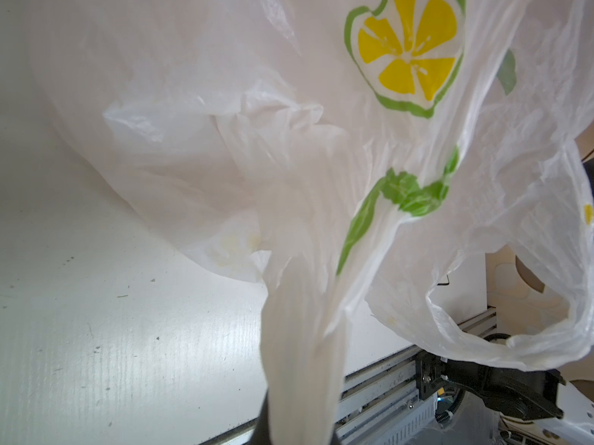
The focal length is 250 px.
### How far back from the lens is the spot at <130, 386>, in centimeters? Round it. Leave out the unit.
19

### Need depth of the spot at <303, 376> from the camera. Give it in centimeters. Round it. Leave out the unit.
8

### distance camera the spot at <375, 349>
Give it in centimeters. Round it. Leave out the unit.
37

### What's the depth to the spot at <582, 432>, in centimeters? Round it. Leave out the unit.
35

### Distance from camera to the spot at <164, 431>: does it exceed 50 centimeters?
no

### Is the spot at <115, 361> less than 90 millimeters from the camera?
no

